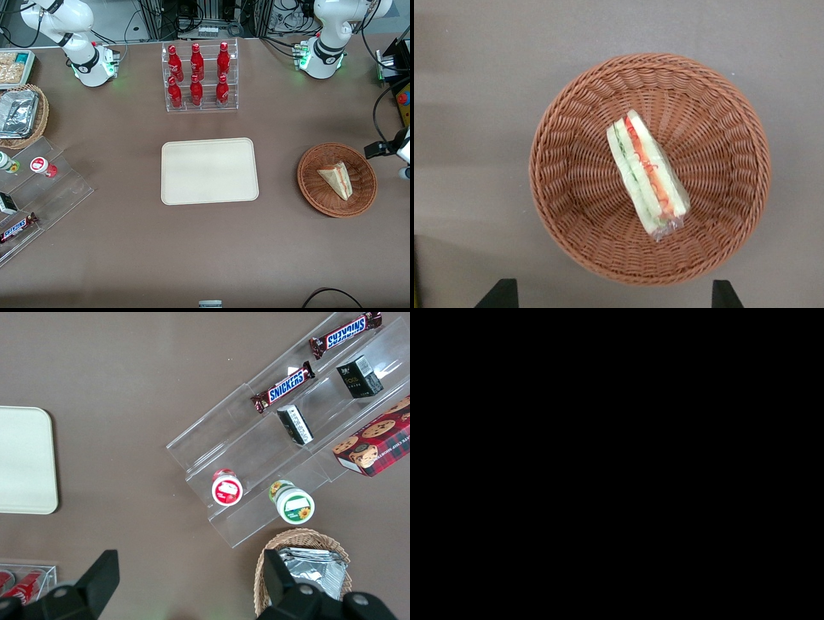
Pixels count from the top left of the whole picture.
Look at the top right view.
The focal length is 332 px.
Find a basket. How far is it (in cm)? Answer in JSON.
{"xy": [572, 226], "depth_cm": 44.6}
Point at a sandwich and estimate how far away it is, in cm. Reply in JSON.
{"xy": [649, 179], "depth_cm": 35.5}
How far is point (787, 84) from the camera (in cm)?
42.1
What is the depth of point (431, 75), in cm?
43.2
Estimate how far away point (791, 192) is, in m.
0.459
